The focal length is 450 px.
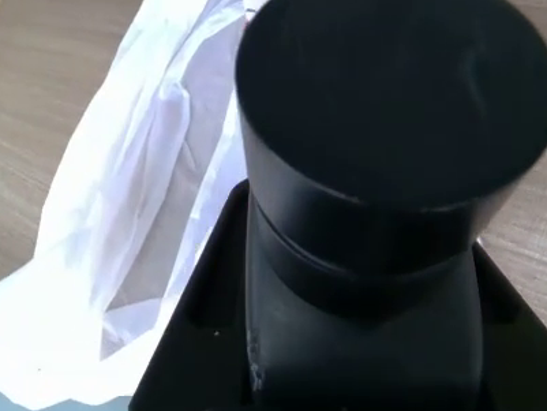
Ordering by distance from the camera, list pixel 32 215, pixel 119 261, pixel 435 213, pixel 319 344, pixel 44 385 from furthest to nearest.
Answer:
1. pixel 32 215
2. pixel 119 261
3. pixel 44 385
4. pixel 319 344
5. pixel 435 213

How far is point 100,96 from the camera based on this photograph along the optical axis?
0.367 metres

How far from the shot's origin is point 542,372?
0.071 meters

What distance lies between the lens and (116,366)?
9.98 inches

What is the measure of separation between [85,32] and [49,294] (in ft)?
1.063

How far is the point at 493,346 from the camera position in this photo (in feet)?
0.247

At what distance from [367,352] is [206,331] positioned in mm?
30

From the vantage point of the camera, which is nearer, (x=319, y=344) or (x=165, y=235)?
(x=319, y=344)

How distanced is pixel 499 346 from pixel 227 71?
1.060 feet

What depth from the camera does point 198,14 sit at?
1.202ft

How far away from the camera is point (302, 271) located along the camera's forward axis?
0.204ft

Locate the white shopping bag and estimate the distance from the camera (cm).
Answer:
(116, 271), 35.3 cm

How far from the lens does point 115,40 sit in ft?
1.549

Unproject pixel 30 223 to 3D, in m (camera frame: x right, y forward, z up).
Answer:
(-0.236, 0.441, -0.017)

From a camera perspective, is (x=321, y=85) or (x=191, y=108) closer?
(x=321, y=85)

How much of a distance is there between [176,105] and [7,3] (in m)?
0.397

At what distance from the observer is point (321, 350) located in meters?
0.067

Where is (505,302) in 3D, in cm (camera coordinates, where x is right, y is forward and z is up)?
(4.6, 8.4, -1.9)
